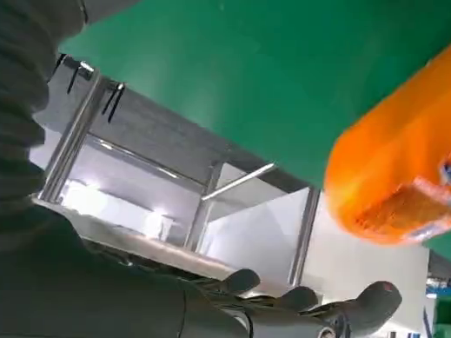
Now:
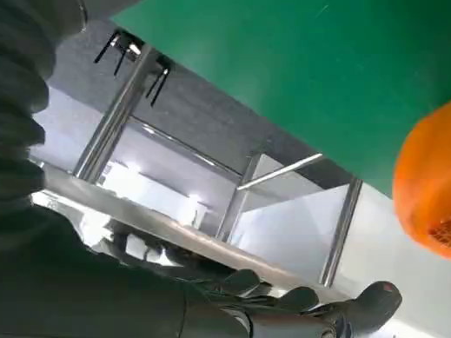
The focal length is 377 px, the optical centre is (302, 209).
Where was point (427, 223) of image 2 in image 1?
[352, 214]
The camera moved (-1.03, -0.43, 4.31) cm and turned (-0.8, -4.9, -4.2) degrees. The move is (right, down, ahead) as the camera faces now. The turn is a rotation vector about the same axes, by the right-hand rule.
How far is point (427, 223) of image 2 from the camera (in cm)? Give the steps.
Same point in image 1: (352, 214)
Lens distortion: small
With the camera's turn undone = (352, 214) rotated by (0.8, 4.9, 4.2) degrees = (385, 214)
Parallax in x = 385 − 427 = -42 px
Pixels from centre = 385 − 302 = 83 px
Depth = (focal length × move right − pixels from centre × move ahead) ÷ parallax = (377 × (-1.03) − 83 × 4.31) ÷ (-42) = (-388.31 − 357.73) ÷ (-42) = -746.04 ÷ (-42) = 17.8 cm
